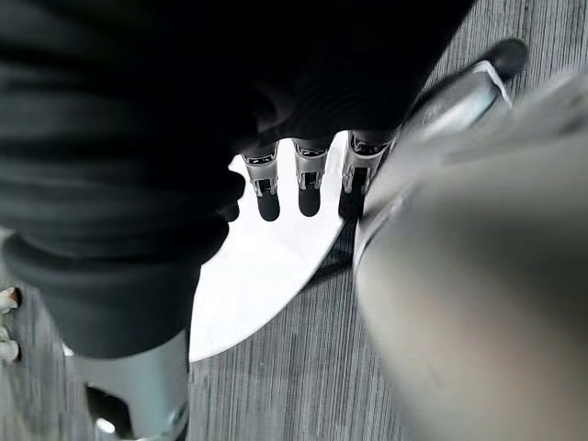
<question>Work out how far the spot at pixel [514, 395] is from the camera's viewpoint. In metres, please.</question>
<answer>approximately 0.080 m</answer>
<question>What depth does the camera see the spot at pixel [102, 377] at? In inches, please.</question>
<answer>approximately 2.5 in</answer>
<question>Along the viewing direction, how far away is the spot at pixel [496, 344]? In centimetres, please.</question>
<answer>approximately 8.6 cm</answer>
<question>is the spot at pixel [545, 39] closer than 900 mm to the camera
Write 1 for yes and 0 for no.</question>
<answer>1</answer>
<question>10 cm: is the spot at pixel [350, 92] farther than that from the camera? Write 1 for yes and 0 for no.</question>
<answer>0</answer>
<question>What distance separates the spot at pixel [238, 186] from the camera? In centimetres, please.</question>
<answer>approximately 6.8 cm</answer>
